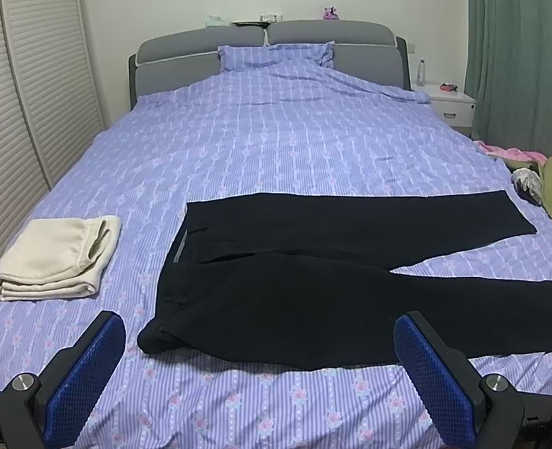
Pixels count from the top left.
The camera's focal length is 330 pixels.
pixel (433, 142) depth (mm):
1097
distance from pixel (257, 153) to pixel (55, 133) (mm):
1520
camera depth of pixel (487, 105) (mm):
1801
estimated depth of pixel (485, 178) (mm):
884
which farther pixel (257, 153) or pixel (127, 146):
pixel (127, 146)
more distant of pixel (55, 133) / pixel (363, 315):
pixel (55, 133)
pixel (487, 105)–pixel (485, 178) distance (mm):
1391
